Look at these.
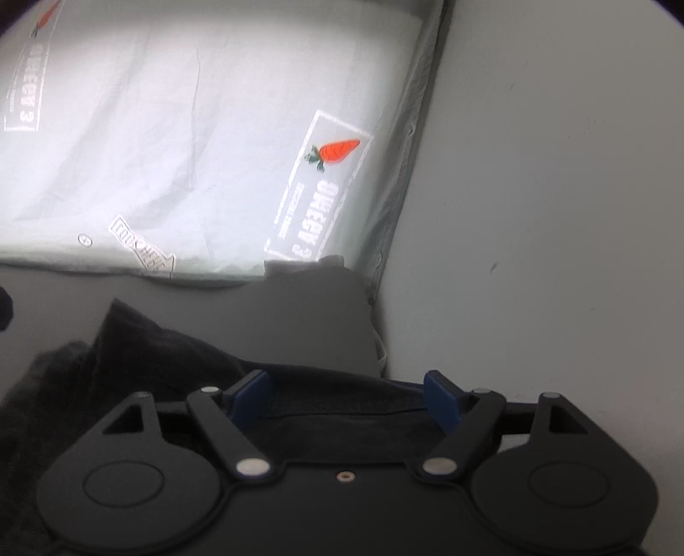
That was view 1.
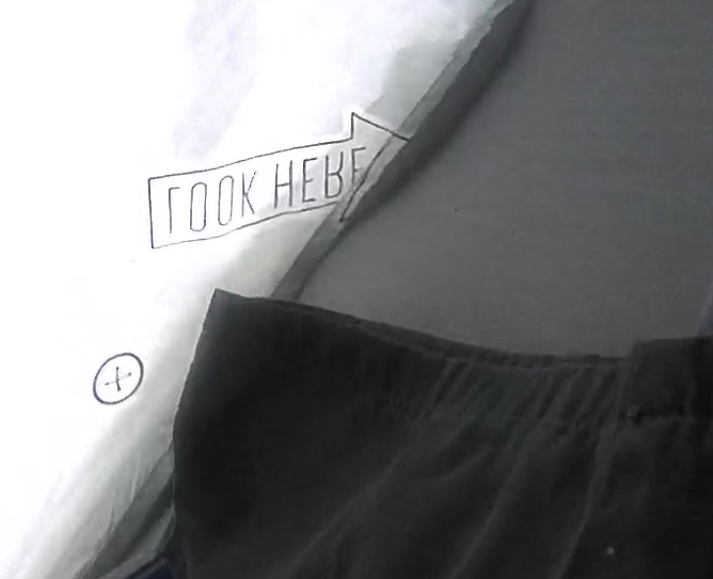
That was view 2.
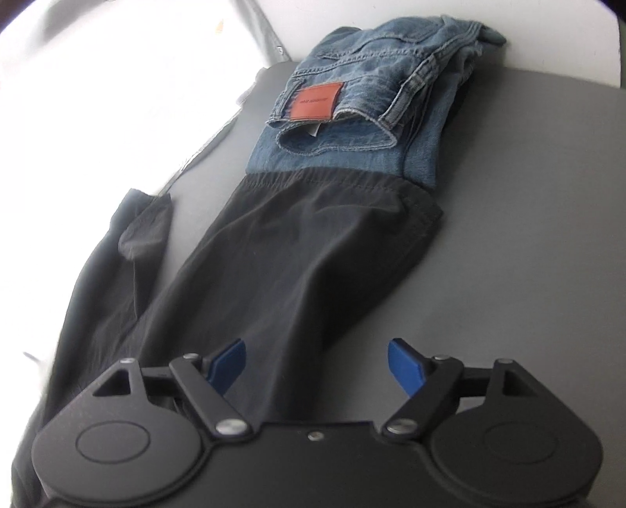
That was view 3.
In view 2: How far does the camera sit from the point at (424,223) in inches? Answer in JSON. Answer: {"value_in": 13.4}
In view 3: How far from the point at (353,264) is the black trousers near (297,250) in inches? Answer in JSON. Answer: {"value_in": 2.4}
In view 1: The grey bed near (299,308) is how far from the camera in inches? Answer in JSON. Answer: {"value_in": 15.6}
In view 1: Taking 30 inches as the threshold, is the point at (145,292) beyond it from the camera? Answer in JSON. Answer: {"value": false}
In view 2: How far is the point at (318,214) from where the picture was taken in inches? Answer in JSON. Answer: {"value_in": 15.6}
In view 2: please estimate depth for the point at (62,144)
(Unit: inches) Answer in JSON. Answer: {"value_in": 13.3}
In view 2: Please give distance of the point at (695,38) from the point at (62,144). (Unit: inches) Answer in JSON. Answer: {"value_in": 10.5}
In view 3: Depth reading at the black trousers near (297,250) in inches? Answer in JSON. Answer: {"value_in": 9.6}
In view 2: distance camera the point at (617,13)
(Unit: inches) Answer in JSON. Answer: {"value_in": 12.3}
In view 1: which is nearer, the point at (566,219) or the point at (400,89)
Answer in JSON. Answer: {"value": "point at (566,219)"}
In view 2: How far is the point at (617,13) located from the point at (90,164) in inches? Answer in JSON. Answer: {"value_in": 9.5}
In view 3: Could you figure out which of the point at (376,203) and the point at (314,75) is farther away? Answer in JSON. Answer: {"value": "point at (314,75)"}
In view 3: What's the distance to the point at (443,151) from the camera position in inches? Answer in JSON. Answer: {"value_in": 10.0}
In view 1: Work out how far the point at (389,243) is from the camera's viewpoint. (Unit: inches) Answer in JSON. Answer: {"value_in": 15.6}
